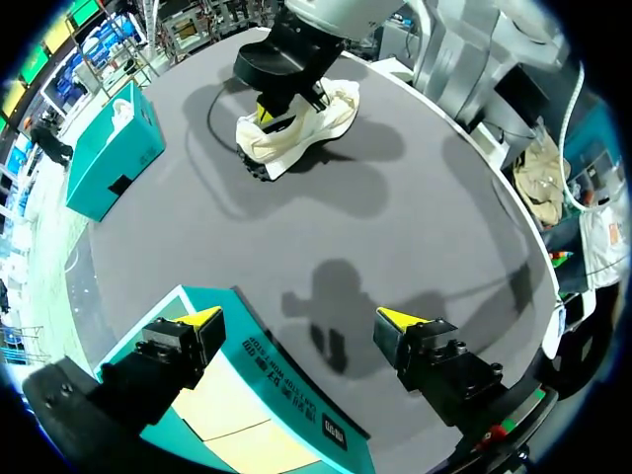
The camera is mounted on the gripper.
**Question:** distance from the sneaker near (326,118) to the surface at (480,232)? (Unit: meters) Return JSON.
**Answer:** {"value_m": 0.370}

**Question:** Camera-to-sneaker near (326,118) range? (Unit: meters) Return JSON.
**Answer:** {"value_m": 0.325}

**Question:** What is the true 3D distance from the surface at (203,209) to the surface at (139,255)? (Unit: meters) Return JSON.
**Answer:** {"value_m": 0.187}

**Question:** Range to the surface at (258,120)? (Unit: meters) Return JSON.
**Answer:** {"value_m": 0.294}

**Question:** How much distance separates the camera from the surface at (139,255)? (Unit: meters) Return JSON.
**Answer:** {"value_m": 0.334}

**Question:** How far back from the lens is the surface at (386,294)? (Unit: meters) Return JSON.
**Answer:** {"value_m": 0.300}

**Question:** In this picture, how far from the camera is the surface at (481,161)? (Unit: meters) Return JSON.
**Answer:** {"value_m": 0.360}

